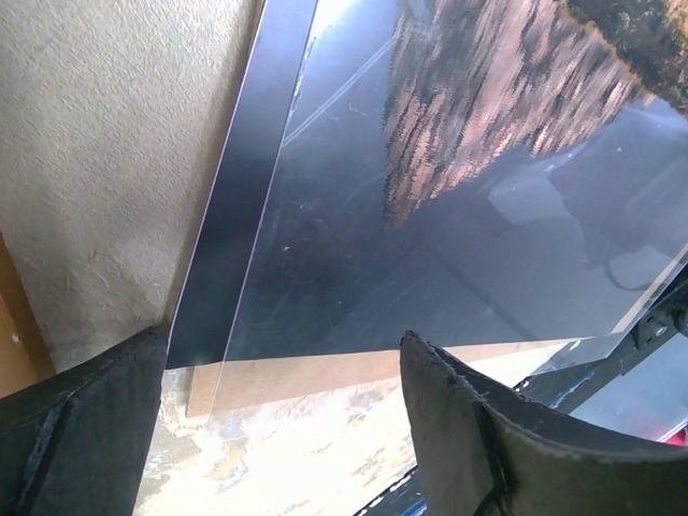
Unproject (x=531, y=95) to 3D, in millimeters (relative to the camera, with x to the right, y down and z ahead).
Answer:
(61, -53, 156)

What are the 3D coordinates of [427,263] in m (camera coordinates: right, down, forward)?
(0.032, 0.002, 0.182)

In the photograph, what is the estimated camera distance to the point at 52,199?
106 millimetres

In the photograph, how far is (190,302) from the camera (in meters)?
0.136

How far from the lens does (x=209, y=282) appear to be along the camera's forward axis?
134 mm

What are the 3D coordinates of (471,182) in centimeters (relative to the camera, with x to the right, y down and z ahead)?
(4.5, -2.7, 16.7)

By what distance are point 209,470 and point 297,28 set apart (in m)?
0.187

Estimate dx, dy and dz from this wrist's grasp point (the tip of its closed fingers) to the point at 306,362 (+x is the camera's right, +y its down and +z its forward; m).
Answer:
(0.004, 0.016, 0.036)

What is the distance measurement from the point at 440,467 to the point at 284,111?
0.303 feet

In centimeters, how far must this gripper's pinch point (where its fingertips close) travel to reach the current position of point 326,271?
2.6

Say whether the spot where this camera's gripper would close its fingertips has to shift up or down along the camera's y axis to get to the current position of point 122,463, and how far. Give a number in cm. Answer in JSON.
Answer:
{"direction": "down", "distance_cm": 2.3}

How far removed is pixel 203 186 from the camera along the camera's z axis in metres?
0.123

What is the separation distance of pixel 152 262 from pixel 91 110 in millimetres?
46

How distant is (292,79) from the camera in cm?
11.2

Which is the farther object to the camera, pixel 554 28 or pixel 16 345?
pixel 554 28

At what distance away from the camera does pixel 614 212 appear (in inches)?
9.06

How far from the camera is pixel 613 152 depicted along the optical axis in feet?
0.653

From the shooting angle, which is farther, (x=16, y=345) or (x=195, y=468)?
(x=195, y=468)

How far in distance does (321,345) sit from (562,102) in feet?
0.402

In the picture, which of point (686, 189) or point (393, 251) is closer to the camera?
point (393, 251)

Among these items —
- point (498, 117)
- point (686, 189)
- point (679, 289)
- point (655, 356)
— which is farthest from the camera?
point (655, 356)

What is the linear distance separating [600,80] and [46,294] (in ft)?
0.627

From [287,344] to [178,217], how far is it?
0.066m

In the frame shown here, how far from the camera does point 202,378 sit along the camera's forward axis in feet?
0.520

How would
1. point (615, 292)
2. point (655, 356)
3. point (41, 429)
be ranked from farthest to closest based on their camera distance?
point (655, 356), point (615, 292), point (41, 429)

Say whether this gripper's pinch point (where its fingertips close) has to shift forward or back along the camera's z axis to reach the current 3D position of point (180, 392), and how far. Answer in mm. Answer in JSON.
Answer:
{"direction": "forward", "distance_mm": 19}

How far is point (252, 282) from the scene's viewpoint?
0.465ft
